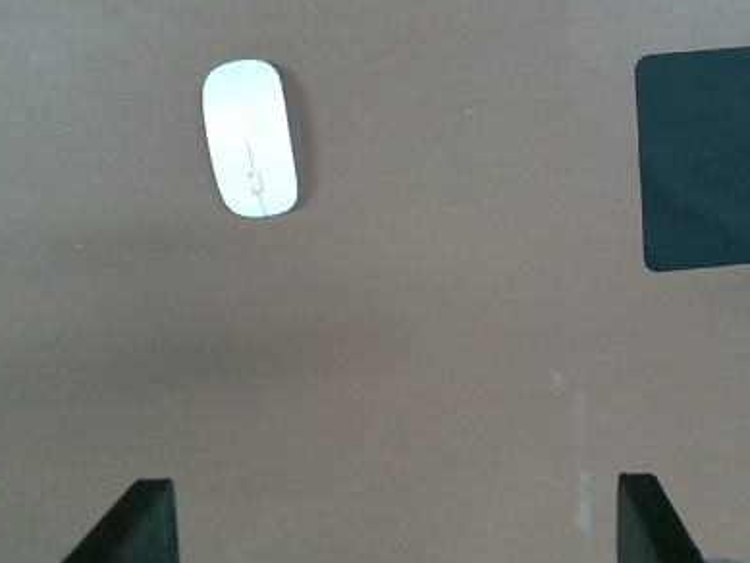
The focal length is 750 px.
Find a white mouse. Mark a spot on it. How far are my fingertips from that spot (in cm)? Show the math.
Where the fingertips would meet: pixel (400, 489), depth ~ 16.4 cm
White mouse: pixel (241, 91), depth ~ 53.4 cm
Forward = object depth - fingertip depth = 53.4 - 16.4 = 37.0 cm
Right of the fingertips ~ -13.7 cm
Down from the fingertips ~ -14.5 cm
Straight-line distance = sqrt(forward**2 + right**2 + down**2) = sqrt(37.0**2 + (-13.7)**2 + (-14.5)**2) = 42.0 cm
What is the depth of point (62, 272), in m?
0.559
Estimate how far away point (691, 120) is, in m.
0.547
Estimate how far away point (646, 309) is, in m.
0.573
